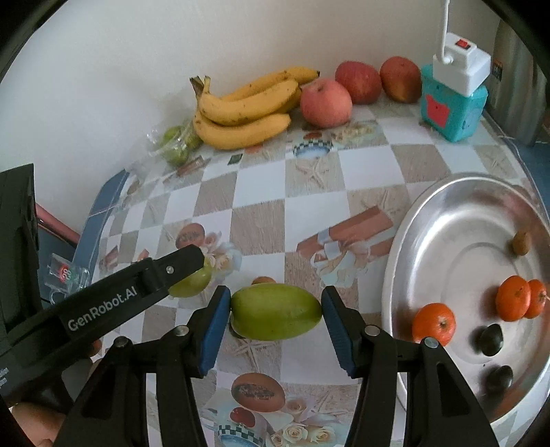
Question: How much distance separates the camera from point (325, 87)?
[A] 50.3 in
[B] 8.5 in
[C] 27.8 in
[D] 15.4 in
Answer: [B]

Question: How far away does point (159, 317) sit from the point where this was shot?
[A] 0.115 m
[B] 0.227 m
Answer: [B]

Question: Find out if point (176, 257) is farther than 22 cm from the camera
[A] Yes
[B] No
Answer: [B]

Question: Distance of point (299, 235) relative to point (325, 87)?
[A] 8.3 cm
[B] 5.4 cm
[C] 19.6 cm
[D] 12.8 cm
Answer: [C]

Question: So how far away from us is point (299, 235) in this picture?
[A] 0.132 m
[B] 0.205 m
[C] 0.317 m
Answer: [B]

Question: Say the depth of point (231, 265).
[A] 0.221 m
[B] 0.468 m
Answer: [A]

